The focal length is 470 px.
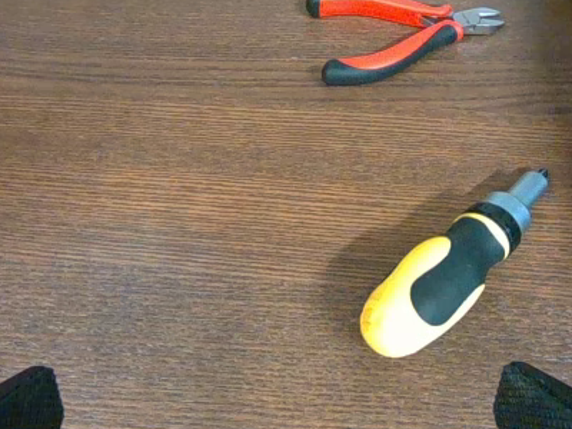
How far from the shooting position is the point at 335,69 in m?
0.243

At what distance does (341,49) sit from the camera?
10.48 inches

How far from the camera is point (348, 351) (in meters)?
0.183

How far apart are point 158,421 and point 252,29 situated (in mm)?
216

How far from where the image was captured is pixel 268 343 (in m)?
0.185

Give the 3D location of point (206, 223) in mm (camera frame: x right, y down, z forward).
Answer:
(-36, 4, 213)

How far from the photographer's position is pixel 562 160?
0.225 m

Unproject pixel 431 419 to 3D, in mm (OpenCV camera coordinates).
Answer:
(54, 76, 170)

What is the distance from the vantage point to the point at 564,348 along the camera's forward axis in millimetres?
182

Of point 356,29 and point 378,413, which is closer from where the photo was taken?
point 378,413

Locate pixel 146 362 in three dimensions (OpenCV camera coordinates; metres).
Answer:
(-0.056, 0.059, 0.183)

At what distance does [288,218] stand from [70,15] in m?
0.198

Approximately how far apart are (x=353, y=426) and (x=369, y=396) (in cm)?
1.2

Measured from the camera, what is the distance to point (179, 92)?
25.3 centimetres

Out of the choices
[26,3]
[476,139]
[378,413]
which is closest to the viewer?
[378,413]

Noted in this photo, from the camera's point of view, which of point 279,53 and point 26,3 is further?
point 26,3

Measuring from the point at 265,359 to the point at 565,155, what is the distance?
0.174m

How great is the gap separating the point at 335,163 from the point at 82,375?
14.5 centimetres

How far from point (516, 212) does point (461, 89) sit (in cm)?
9.0

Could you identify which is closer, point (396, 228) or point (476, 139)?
point (396, 228)

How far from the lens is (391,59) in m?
0.244

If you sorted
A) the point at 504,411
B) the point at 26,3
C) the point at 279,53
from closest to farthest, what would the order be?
the point at 504,411 < the point at 279,53 < the point at 26,3

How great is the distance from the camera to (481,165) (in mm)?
225
